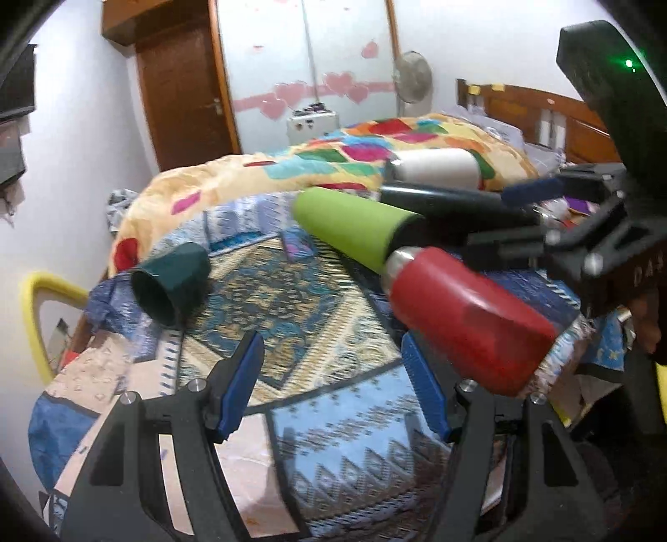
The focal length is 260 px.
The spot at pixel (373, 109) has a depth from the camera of 192.1 centimeters.
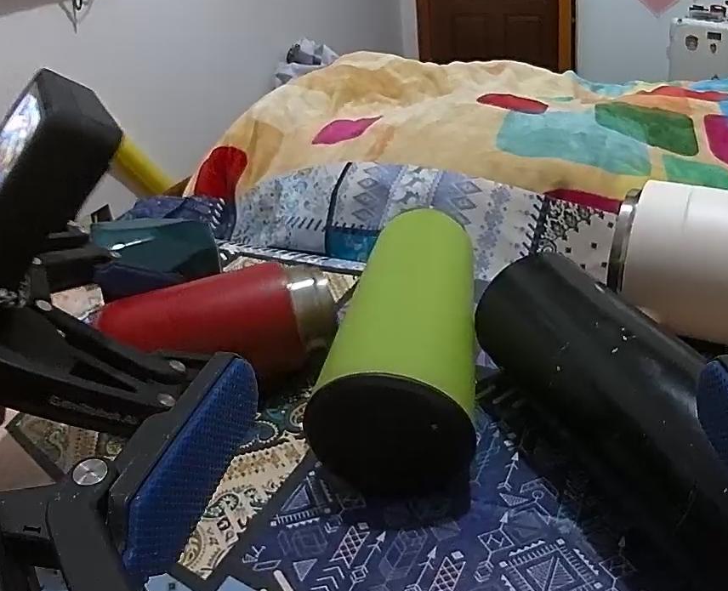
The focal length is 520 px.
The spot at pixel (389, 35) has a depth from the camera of 254.3 centimeters.
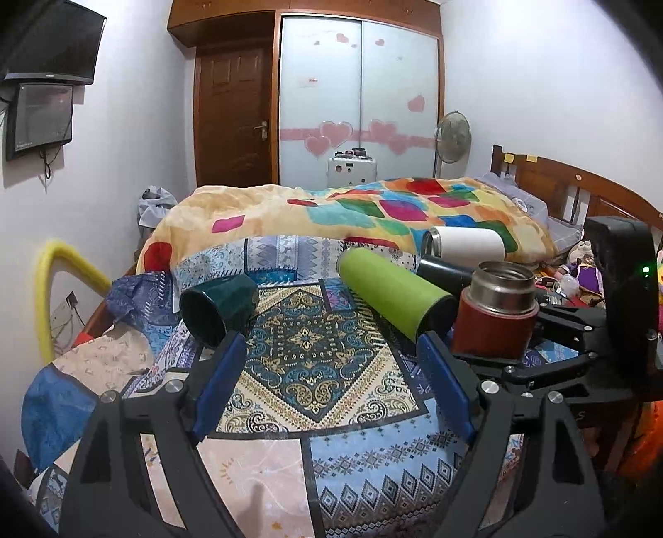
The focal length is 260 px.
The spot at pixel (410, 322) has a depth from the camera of 23.9 centimeters.
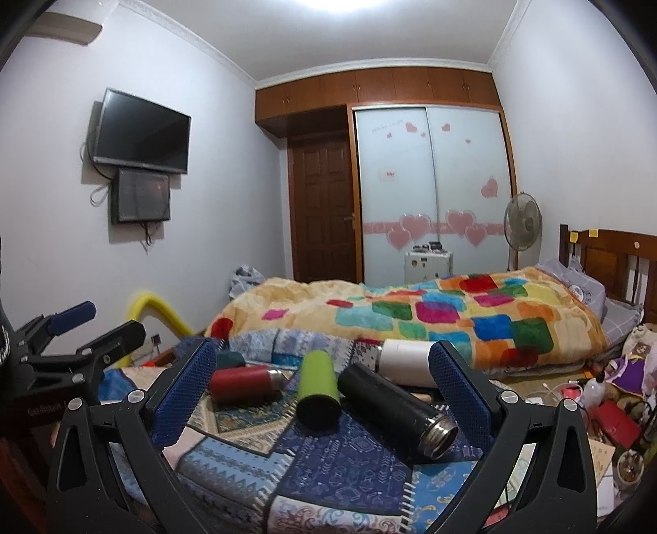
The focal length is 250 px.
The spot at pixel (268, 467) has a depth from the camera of 24.0 centimeters.
